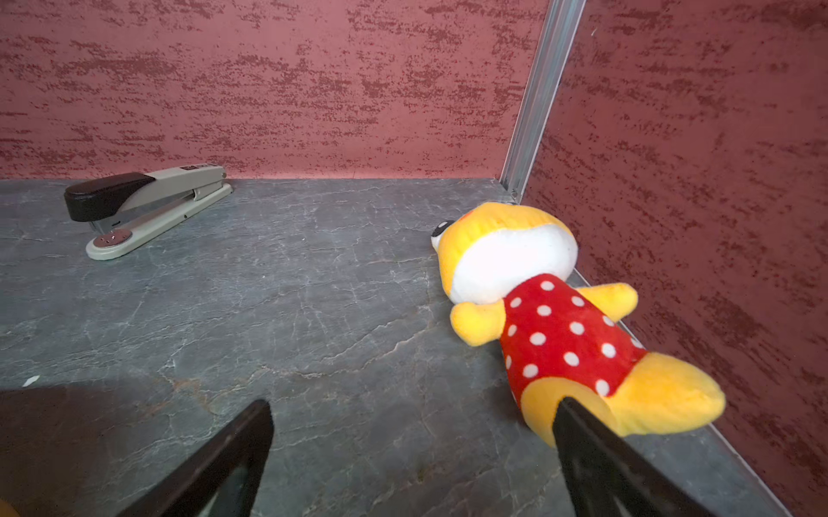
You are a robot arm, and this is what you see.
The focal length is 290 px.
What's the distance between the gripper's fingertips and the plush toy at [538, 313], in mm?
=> 127 mm
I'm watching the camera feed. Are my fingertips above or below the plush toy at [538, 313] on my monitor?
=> below
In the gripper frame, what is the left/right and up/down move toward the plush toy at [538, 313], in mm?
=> right 83 mm, then down 30 mm
